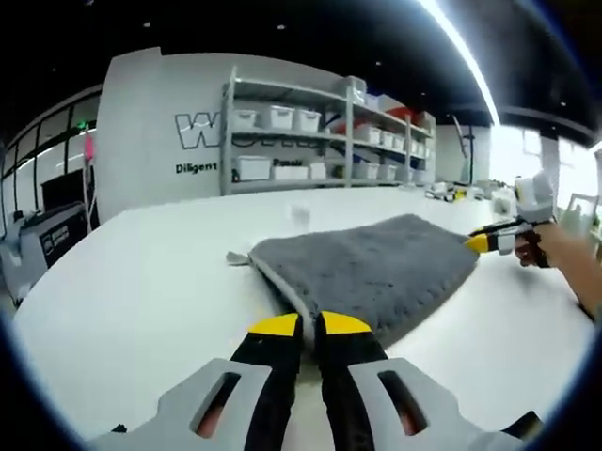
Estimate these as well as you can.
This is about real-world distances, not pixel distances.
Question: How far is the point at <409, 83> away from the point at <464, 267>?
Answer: 421.0 cm

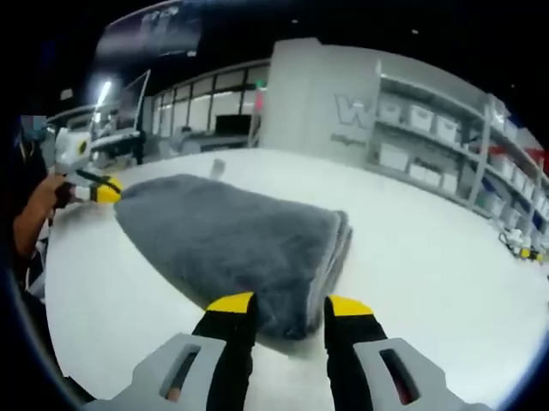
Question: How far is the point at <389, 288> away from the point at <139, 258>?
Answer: 27.7 cm

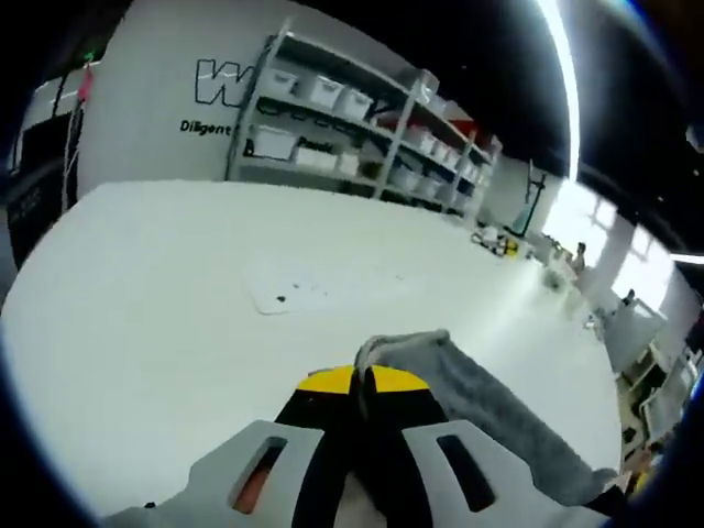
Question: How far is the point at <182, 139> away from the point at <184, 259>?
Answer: 215.2 cm

